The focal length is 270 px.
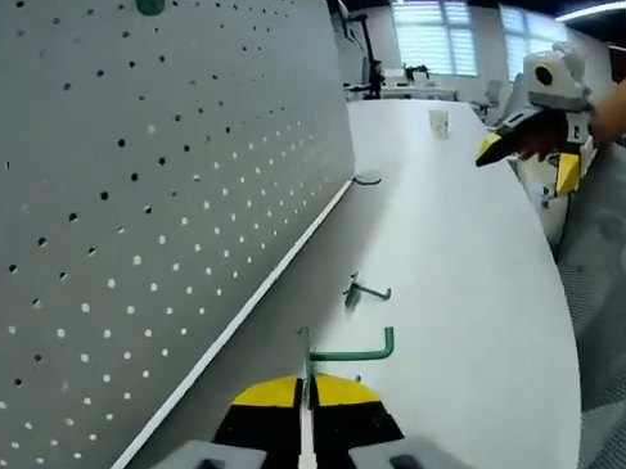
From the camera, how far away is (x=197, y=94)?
7.33 inches

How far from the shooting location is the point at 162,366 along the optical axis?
18.1cm

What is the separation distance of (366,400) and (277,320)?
200mm

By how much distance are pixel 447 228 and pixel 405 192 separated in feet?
0.424

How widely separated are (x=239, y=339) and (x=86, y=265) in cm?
16.6

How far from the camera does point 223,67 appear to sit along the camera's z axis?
20.3 centimetres

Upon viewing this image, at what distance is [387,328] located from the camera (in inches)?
9.22

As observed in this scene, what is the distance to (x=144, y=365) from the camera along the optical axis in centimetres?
16.5

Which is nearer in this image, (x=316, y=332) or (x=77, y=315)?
(x=77, y=315)

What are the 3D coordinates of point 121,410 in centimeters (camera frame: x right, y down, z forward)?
(-14.9, 13.6, 13.9)

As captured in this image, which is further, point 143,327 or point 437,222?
point 437,222

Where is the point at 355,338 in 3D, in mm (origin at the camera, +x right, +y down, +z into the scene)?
(39, 94, 232)

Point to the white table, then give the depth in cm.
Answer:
(464,270), 27.6 cm

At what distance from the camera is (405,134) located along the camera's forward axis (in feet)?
2.671

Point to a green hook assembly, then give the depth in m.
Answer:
(351, 356), 0.214 m

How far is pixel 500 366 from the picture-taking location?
17.1 cm

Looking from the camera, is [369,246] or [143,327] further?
[369,246]

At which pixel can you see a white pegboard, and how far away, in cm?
[116,193], 14.1 cm

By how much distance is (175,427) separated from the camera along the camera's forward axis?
0.168 meters

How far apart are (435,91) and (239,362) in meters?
3.542
